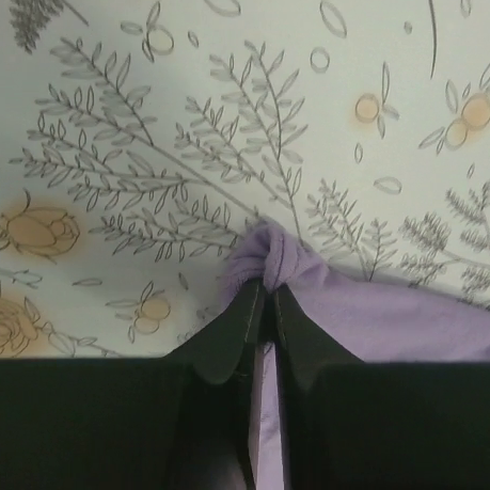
- the purple cloth at (386, 323) left/right of gripper: Right
- the purple cloth at (386, 323) depth value: 17.1 cm
